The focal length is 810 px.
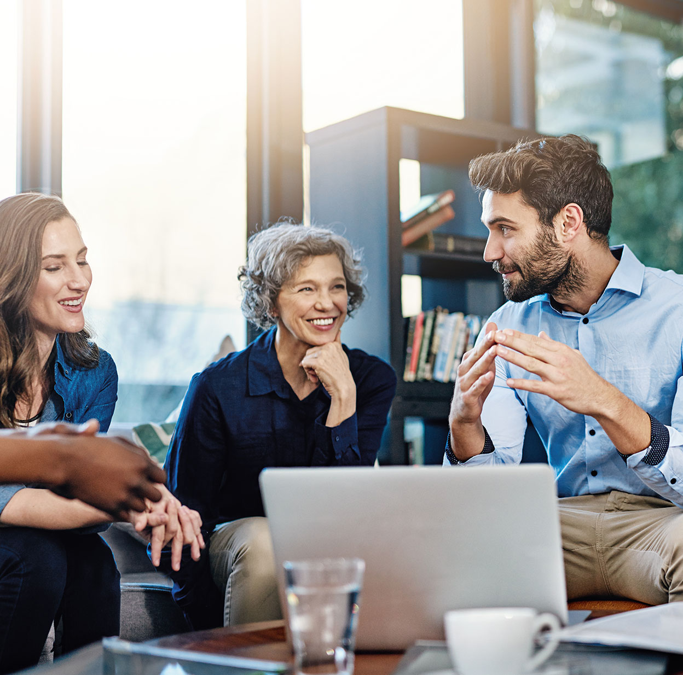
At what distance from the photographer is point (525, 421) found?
1923 millimetres

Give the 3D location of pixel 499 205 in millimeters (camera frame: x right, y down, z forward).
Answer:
(384, -321, 1973)

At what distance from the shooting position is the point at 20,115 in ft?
8.72

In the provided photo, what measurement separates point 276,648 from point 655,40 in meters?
4.19

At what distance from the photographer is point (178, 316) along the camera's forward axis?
2910 mm

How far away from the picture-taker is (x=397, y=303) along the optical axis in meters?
2.79

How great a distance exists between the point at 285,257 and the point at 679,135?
10.8 ft

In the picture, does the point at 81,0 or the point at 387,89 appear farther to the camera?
the point at 387,89

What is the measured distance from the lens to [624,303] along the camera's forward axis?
184 centimetres

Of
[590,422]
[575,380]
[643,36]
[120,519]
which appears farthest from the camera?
[643,36]

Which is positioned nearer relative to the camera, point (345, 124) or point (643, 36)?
point (345, 124)

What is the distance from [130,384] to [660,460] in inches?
72.6

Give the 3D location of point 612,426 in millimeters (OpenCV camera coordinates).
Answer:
(510, 168, 1526)

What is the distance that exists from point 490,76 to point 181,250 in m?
1.62

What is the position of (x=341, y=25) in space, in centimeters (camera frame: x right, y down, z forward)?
(0, -125, 325)

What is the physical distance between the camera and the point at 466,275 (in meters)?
3.27

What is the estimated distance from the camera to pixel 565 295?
190 cm

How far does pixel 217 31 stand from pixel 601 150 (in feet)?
7.09

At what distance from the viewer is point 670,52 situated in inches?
171

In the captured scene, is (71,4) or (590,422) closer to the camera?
(590,422)

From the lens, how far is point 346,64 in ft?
10.6

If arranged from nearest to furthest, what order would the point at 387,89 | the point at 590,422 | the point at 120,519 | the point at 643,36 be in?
the point at 120,519
the point at 590,422
the point at 387,89
the point at 643,36

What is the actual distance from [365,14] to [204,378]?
6.41ft
